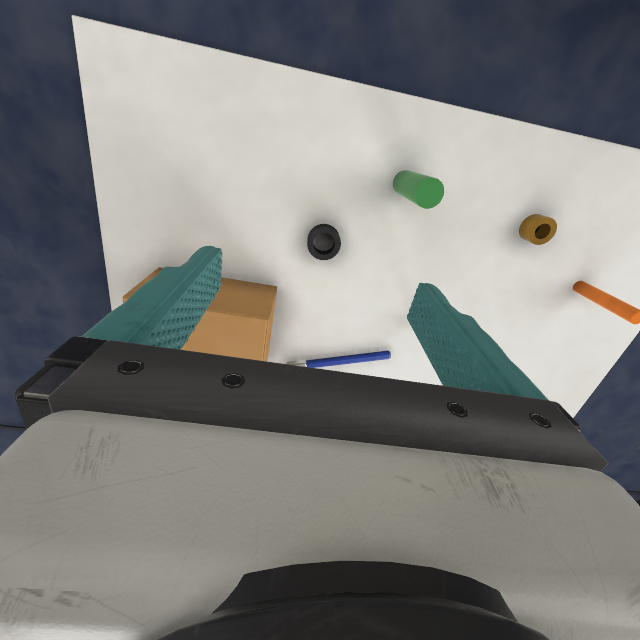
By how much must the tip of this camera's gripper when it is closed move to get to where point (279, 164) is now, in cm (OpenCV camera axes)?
(-4.4, -15.0, 16.8)

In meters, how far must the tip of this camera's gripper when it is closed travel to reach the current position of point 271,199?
0.227

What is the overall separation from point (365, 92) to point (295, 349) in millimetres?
319

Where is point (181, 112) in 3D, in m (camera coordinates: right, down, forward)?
(-0.141, -0.211, 0.328)

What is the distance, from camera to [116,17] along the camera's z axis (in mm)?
294

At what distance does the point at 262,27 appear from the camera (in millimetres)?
300

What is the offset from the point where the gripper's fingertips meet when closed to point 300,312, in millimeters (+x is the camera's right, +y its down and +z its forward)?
(-27, 10, 256)

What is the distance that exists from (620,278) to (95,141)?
654 mm

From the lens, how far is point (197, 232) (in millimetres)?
386

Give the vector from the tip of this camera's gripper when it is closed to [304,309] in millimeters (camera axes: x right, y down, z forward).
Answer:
(-21, 6, 254)

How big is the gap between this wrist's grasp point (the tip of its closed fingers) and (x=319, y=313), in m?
0.258

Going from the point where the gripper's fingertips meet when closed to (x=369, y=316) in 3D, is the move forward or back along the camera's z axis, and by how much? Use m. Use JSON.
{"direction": "forward", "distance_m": 0.262}

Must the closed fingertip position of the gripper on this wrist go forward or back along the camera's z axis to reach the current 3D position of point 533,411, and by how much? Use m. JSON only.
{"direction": "back", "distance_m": 0.106}

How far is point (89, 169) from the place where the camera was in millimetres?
354

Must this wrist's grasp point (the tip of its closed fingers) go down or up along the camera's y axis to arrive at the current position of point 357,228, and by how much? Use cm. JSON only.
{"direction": "up", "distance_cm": 9.0}

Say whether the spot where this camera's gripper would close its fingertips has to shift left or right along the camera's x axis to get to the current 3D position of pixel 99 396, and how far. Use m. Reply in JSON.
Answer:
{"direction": "left", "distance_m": 0.040}

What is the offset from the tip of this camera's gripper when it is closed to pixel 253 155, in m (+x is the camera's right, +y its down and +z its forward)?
(-0.072, -0.158, 0.163)

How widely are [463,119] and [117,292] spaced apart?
1.498 ft

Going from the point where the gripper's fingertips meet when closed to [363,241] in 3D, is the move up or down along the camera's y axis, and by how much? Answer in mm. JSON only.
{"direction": "up", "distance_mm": 76}

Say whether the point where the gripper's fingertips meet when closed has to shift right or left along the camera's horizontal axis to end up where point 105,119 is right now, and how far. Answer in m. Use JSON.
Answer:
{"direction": "left", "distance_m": 0.219}
